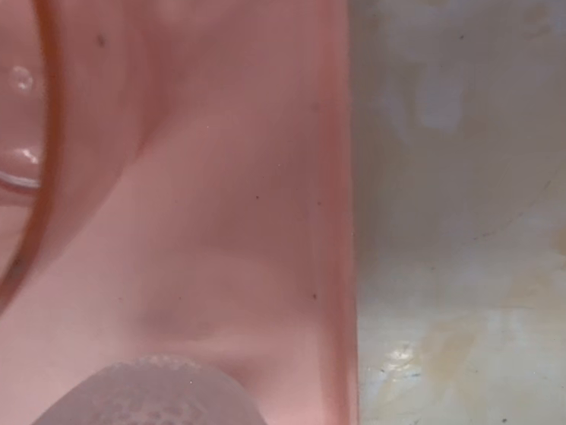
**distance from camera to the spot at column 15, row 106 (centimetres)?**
13.3cm

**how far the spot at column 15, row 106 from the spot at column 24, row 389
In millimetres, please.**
72mm

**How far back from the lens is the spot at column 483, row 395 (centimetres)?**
15.1cm

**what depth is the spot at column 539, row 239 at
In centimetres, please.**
14.2cm

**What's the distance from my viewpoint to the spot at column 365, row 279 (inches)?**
5.7in

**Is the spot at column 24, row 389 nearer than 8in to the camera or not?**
yes

